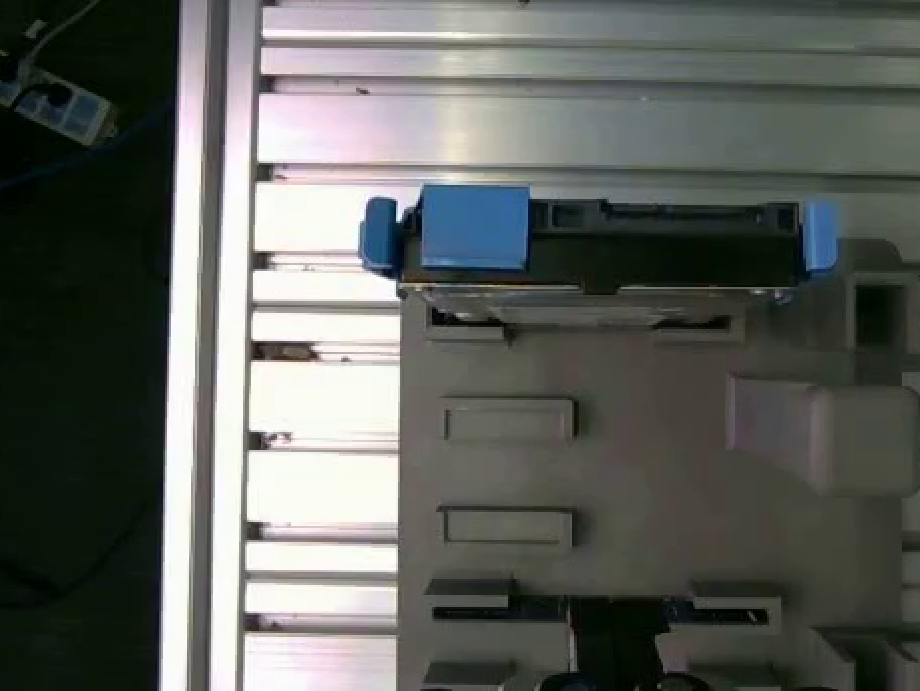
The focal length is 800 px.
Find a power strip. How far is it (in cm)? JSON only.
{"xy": [89, 119], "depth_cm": 116.4}
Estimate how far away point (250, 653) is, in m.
0.347
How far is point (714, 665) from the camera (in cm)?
33.8
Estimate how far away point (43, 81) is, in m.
1.159
